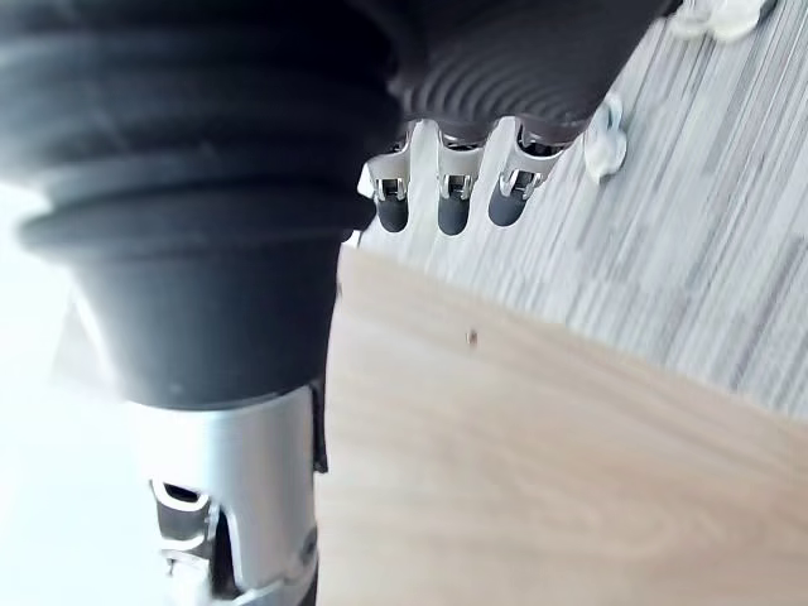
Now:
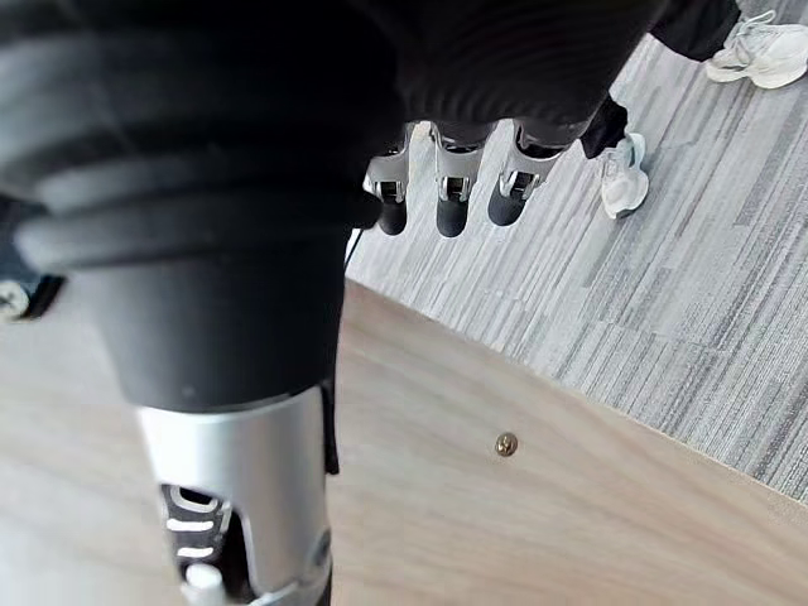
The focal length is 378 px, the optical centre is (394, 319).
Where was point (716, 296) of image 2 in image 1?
[689, 242]
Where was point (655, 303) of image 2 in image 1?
[638, 256]
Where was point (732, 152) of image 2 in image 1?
[697, 107]
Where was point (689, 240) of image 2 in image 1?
[664, 194]
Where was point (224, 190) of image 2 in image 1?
on the gripper
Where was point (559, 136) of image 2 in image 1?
on the gripper
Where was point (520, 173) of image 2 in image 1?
on the gripper
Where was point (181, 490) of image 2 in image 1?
on the gripper
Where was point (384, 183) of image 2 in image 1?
on the gripper
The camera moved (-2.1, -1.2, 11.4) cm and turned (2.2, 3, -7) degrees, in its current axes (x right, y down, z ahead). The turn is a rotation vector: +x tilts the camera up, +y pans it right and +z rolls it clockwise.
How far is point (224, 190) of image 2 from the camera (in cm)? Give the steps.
Match in image 1: it moves with the camera, so can't triangulate
Estimated depth ~ 5.0 cm
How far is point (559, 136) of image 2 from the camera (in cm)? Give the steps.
Match in image 1: it moves with the camera, so can't triangulate
Estimated depth ~ 10.9 cm
